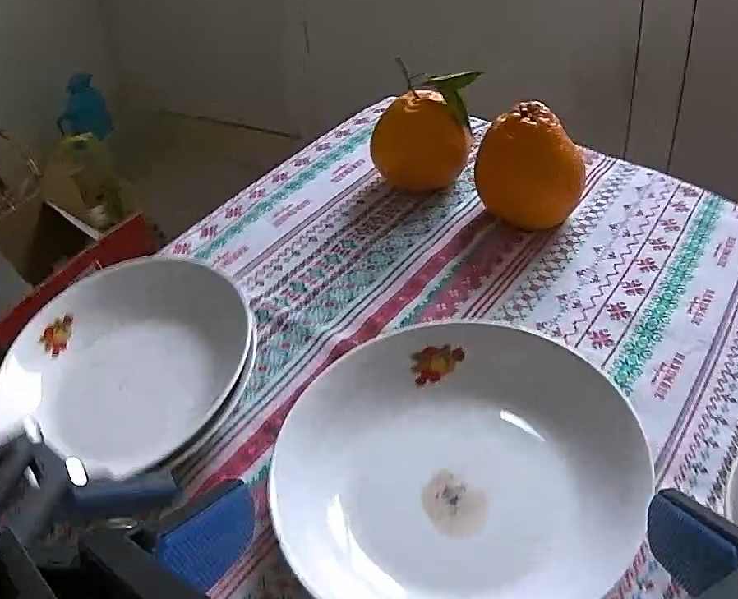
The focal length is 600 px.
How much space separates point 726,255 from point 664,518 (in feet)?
1.193

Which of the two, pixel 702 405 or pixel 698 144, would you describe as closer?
pixel 702 405

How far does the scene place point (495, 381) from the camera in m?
0.327

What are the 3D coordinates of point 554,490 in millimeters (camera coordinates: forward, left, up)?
(284, -91, -95)

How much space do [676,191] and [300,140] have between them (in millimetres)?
1209

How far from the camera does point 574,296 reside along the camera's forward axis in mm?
385

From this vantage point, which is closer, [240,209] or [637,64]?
[240,209]

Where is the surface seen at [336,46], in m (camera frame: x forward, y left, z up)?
(1.276, 0.084, 0.559)

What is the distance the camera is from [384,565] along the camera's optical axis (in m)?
0.270

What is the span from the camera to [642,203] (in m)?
0.447

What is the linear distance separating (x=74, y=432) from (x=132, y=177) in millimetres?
1530

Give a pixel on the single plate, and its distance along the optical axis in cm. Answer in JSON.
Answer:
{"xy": [463, 486], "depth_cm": 29.6}

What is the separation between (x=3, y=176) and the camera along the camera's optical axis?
1.503 meters

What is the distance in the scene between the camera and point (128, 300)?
0.399 metres

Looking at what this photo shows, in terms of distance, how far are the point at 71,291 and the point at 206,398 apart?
0.142 m

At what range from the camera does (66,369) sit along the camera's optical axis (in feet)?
1.207

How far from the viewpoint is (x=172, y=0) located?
1474mm

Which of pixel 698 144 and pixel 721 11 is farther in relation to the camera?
pixel 698 144
